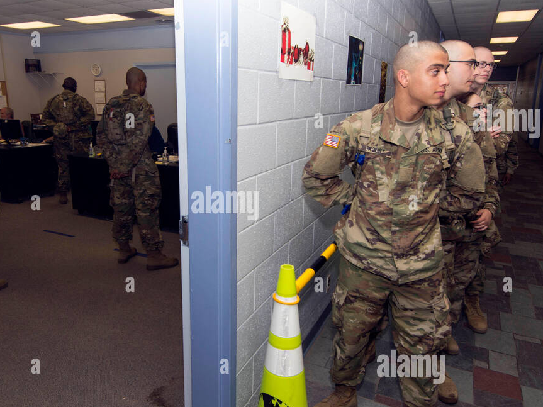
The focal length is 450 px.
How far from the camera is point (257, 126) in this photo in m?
1.71

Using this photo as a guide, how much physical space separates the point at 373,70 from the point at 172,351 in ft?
8.42

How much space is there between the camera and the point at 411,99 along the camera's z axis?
1.79m

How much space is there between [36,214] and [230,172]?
4955 mm

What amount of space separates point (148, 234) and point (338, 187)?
7.82 ft

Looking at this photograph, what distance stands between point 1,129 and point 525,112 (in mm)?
15954

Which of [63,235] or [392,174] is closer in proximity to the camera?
[392,174]

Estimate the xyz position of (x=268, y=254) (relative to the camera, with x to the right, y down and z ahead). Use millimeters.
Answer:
(-15, 228, 2001)

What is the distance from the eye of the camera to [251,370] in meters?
1.92

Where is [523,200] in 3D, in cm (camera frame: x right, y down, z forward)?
(356, -2, 688)

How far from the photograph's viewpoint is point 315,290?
2800mm

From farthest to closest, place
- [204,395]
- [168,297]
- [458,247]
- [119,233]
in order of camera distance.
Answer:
1. [119,233]
2. [168,297]
3. [458,247]
4. [204,395]

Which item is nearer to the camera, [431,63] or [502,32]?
[431,63]

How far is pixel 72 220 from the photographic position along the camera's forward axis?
536 cm

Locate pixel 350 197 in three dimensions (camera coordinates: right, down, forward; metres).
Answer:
(0.33, -0.02, 1.99)

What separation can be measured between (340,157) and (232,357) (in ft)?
2.95

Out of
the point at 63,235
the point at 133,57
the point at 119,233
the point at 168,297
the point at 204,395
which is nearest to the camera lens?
the point at 204,395

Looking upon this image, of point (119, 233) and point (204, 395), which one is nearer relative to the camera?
point (204, 395)

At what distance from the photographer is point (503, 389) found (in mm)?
2392

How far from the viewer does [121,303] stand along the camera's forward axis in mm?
3175

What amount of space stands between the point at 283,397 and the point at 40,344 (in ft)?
5.85

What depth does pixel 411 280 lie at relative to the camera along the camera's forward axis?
1792 mm

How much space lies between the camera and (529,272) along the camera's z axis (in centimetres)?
402
